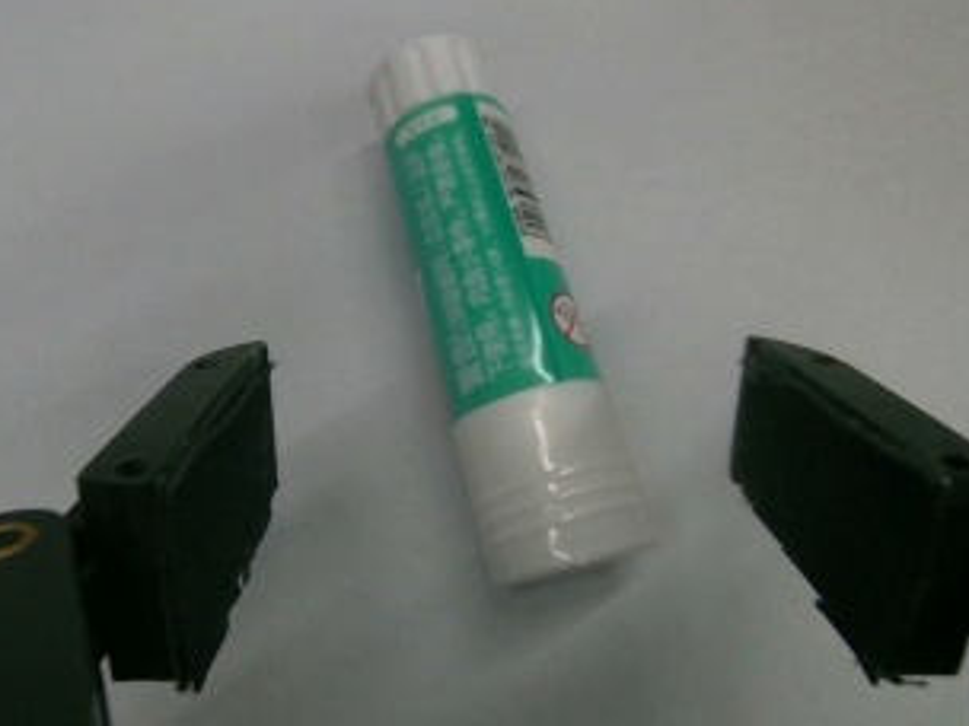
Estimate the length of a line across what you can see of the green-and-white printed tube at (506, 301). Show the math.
Physical span ≈ 2.2 cm
Endpoints: (432, 321), (564, 286)
Span in pixels = √((564 − 432)² + (321 − 286)²) = 137 px
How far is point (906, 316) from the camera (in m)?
0.137
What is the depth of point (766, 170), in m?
0.150
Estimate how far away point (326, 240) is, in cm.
13.9
